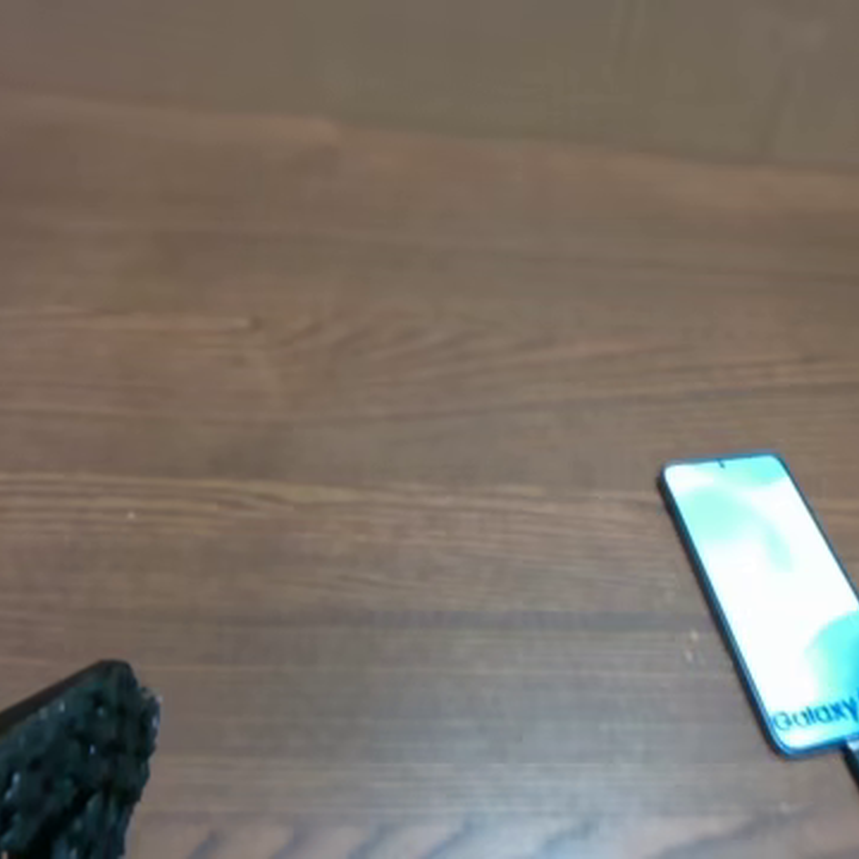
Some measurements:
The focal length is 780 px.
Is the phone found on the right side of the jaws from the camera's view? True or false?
true

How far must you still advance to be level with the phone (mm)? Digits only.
222

